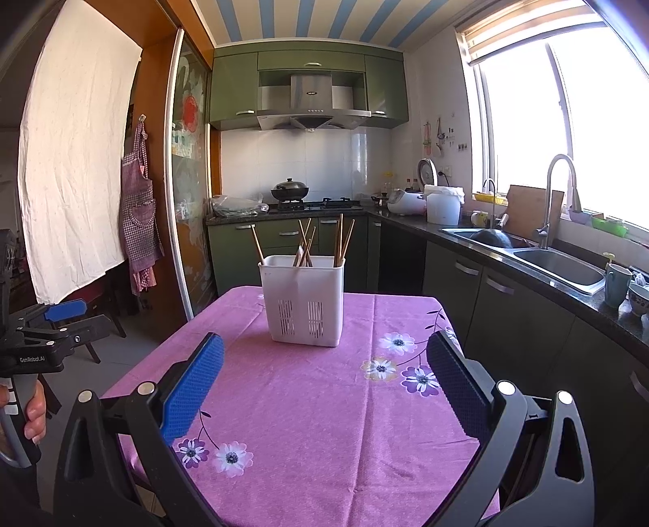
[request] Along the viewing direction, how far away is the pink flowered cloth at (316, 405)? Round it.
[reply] 12 inches.
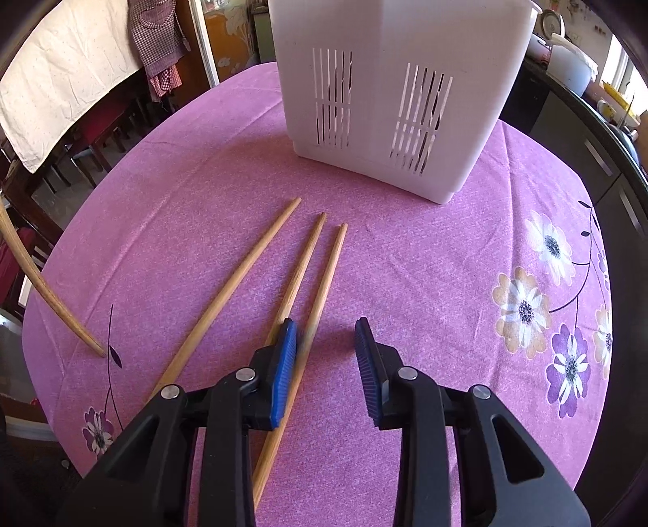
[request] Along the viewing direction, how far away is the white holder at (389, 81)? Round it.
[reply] 4 inches.
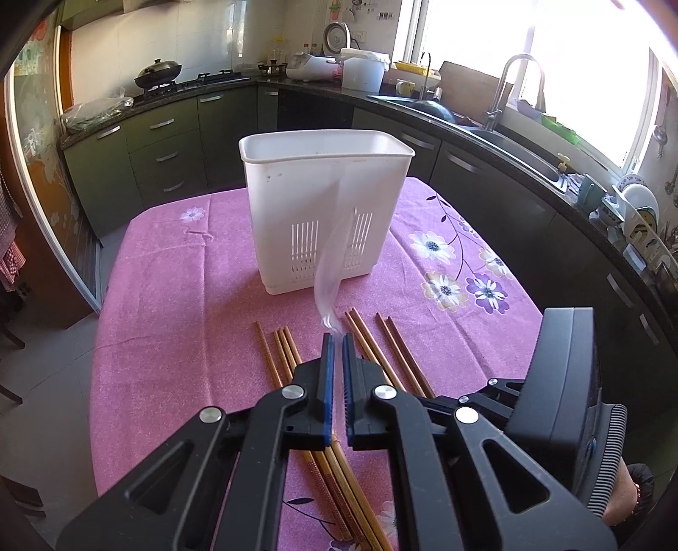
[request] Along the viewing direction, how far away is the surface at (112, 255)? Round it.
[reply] 46 inches.
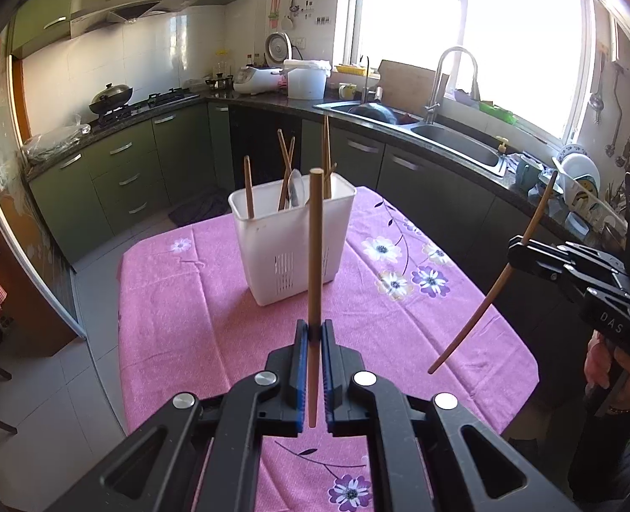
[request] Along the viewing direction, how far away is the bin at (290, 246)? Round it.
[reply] 12 inches.
